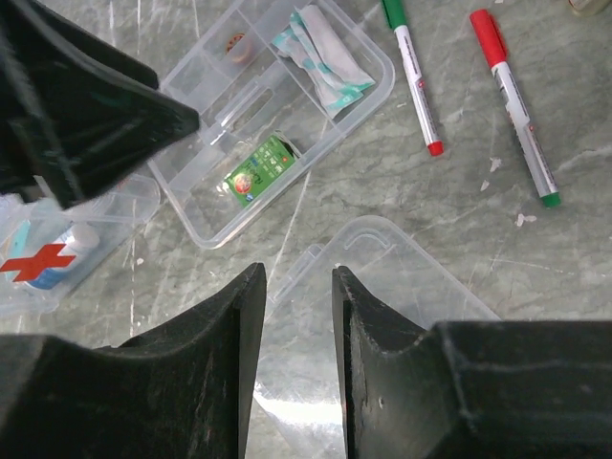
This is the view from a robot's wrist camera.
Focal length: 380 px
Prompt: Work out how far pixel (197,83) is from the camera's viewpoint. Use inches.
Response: 13.8

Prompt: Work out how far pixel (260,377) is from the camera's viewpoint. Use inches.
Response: 12.1

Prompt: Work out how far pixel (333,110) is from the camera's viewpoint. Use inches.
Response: 11.8

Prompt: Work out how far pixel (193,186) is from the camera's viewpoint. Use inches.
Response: 13.6

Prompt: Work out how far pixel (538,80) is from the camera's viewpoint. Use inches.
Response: 9.7

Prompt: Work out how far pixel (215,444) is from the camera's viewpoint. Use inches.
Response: 3.2

